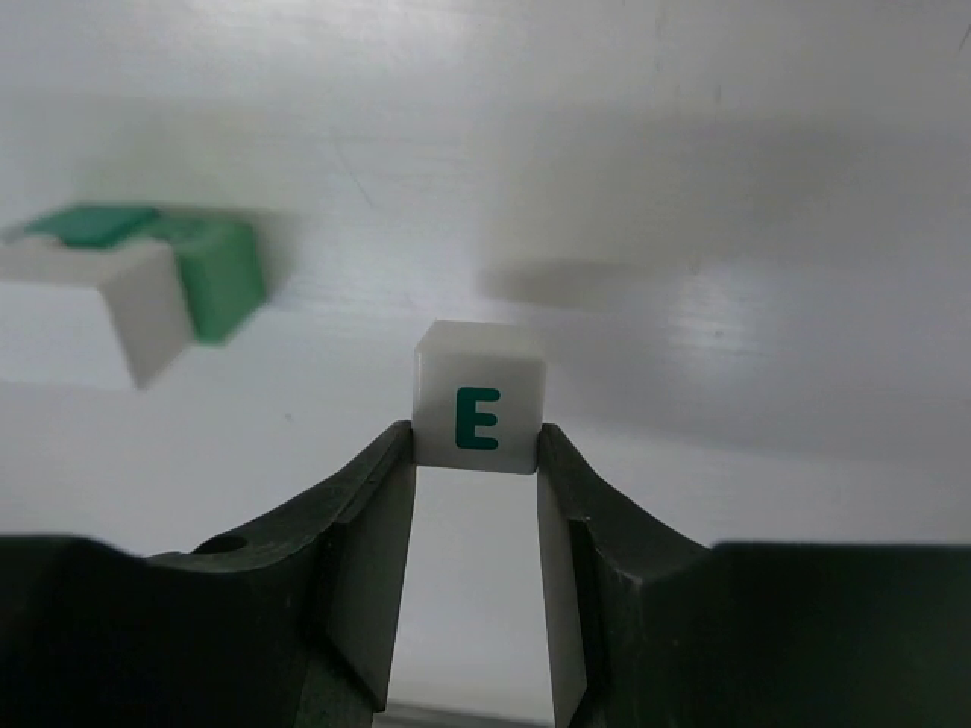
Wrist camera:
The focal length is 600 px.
After a horizontal flip of the image, would the white cube near (480, 372) sit on the right side of the small white block near (88, 317)?
No

If the white cube near (480, 372) and the teal-green cube near (217, 257) exchange spots in this image, where does the white cube near (480, 372) sit relative to the teal-green cube near (217, 257), right or left?
Left

If you convert top-origin pixel y to y-up coordinates using y' = height - y, which has the larger y', the teal-green cube near (217, 257) or the white cube near (480, 372)?
The teal-green cube

